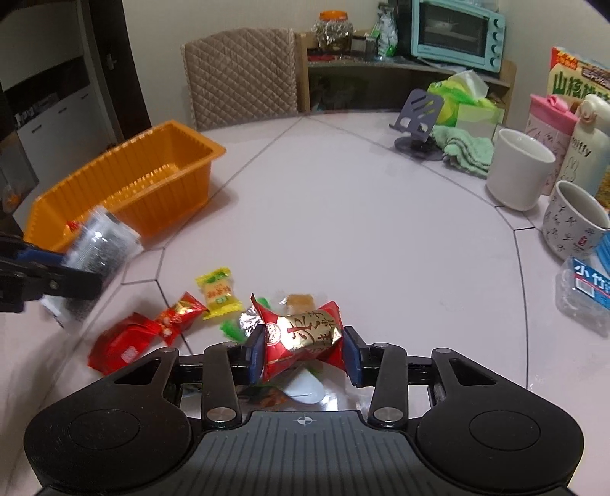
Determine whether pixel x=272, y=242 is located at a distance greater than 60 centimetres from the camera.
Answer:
No
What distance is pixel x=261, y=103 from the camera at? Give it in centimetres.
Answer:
Roughly 98.4 centimetres
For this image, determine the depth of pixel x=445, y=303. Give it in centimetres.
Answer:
Roughly 21.9 centimetres
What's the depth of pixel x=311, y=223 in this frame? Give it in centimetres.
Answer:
Roughly 29.5 centimetres
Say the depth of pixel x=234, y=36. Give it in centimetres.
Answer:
Roughly 78.9 centimetres
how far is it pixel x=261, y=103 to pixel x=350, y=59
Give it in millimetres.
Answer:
Roughly 390 millimetres
